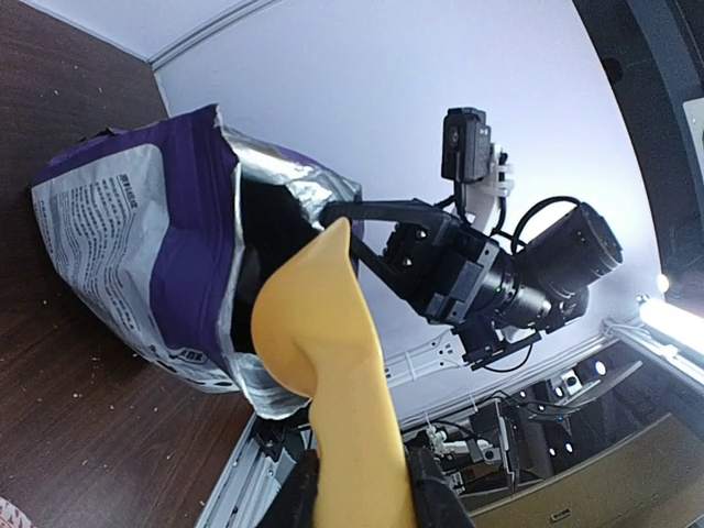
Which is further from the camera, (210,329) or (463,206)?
(463,206)

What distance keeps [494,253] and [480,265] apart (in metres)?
0.012

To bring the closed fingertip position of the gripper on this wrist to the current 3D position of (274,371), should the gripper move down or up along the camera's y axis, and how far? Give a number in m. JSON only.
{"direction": "up", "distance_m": 0.018}

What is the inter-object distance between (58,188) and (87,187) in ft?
0.108

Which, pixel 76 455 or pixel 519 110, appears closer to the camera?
pixel 76 455

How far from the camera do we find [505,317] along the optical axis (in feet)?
0.940

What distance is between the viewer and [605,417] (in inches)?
128.96

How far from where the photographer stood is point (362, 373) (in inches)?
4.03

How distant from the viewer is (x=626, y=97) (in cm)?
188.1

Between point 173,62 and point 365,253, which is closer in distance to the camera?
point 365,253

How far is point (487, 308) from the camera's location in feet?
0.900

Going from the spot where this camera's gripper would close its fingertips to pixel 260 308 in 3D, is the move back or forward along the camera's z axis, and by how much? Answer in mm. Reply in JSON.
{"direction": "forward", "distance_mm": 39}

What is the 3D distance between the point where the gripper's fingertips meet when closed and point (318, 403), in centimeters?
2.2

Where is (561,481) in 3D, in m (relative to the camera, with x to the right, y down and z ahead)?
(1.660, 1.712, 2.443)

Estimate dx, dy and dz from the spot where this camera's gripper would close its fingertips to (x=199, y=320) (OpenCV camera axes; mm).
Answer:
(-72, -33, 57)

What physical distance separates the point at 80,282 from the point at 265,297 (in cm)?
16.4

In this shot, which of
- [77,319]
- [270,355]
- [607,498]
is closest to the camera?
[270,355]

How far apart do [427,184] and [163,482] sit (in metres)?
0.672

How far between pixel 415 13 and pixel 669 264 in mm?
2665

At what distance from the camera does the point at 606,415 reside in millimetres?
3277

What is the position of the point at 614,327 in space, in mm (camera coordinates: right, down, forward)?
(605, 125, 741)

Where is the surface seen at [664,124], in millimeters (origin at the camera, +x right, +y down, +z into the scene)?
(1972, -976, 1711)

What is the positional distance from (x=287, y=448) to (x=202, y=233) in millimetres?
520

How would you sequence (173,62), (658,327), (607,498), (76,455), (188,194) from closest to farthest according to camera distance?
(188,194) < (76,455) < (658,327) < (173,62) < (607,498)

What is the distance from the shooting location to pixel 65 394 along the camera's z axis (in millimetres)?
242

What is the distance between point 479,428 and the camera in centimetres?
82.8

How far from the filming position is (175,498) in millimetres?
307
